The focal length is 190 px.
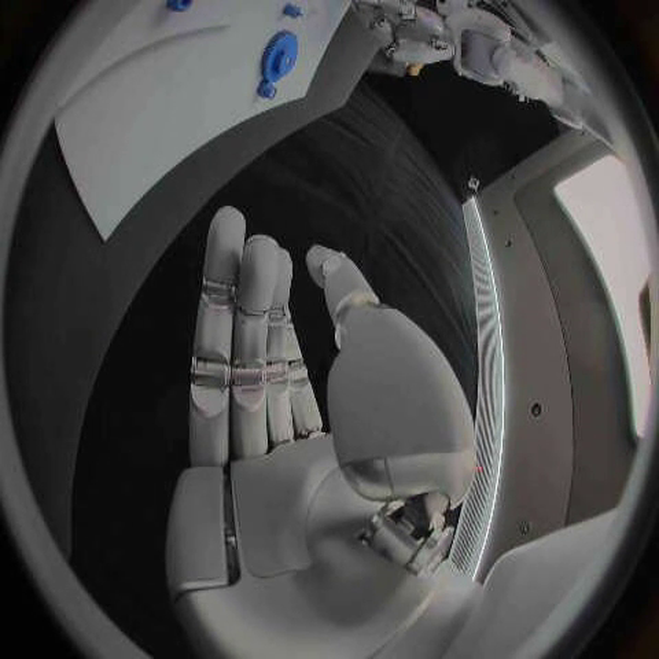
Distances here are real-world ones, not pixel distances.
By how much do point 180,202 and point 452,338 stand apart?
120.5cm

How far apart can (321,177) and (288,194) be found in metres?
0.201

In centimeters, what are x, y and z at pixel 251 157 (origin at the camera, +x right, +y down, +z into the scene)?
(-13.2, -25.2, 26.9)

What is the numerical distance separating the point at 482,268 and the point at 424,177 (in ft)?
3.028

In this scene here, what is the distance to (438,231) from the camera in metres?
1.173

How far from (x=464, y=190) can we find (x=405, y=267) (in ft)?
7.798

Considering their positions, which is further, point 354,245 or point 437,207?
point 437,207

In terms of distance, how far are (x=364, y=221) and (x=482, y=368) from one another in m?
1.203

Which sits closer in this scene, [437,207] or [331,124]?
[331,124]

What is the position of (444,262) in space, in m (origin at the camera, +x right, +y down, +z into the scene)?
(0.822, -0.365, 1.087)

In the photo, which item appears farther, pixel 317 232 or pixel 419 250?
pixel 419 250

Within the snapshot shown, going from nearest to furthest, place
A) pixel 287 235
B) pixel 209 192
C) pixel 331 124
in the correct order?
1. pixel 209 192
2. pixel 287 235
3. pixel 331 124

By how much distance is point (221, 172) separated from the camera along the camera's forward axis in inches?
8.64

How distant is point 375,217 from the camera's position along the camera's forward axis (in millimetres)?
815

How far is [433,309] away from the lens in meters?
0.880

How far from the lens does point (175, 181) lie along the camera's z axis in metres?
0.143

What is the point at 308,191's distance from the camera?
2.101 feet

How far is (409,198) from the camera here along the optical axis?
105.9 cm

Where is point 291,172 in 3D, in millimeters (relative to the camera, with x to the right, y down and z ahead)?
(-127, -492, 621)

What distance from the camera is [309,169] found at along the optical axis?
0.669m

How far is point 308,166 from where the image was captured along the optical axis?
66.9 centimetres

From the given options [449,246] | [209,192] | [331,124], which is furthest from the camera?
[449,246]

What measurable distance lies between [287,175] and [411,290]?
673 millimetres
